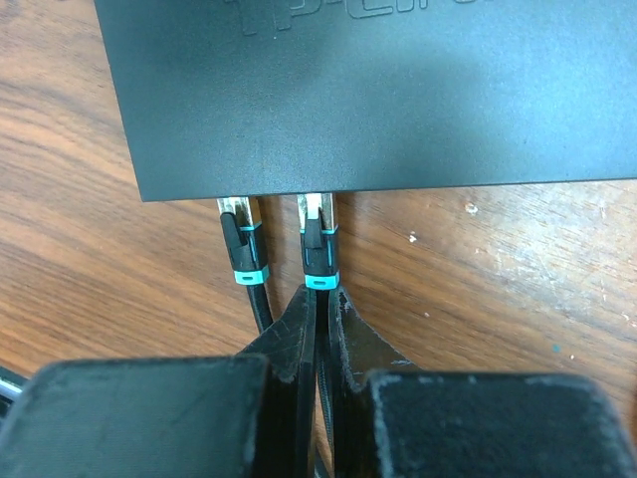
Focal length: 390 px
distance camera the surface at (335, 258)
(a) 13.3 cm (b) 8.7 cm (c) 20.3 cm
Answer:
a
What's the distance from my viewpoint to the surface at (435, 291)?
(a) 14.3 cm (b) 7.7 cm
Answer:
a
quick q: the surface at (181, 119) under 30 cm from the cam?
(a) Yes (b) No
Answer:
a
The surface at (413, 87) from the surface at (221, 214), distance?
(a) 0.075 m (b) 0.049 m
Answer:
a
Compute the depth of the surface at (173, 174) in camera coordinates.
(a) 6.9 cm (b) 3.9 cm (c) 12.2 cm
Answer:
c
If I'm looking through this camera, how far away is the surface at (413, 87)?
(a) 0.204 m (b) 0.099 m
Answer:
b
